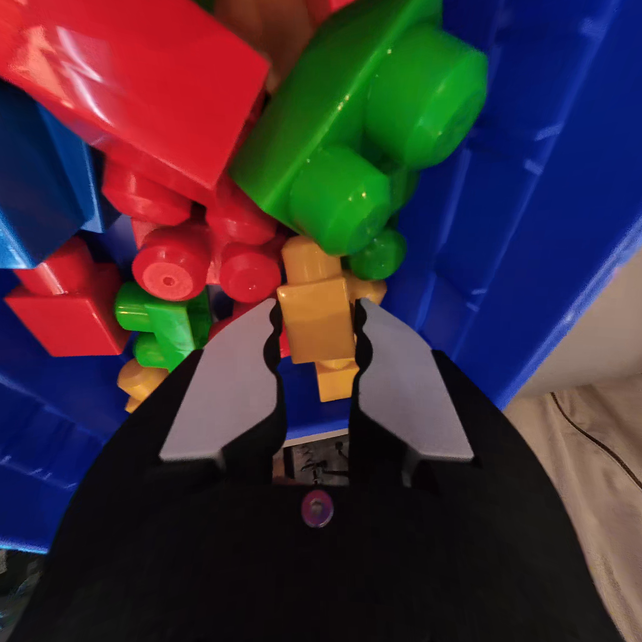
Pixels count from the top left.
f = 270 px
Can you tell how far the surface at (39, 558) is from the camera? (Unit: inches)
101 inches
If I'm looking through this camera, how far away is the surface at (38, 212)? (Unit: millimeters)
76 millimeters
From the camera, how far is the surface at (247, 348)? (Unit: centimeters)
9 centimeters
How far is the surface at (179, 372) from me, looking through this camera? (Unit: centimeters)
8 centimeters
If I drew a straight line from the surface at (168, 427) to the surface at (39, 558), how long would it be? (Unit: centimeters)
425 centimeters
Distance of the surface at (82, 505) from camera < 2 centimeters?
Nope
